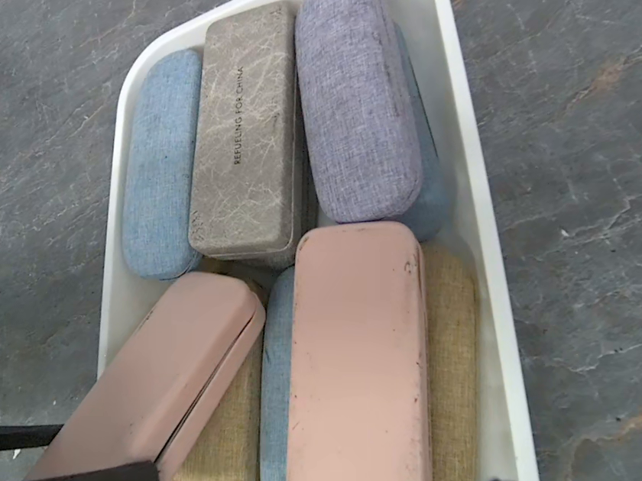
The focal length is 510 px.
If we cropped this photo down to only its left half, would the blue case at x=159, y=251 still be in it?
Yes.

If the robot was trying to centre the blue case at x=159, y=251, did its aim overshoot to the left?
No.

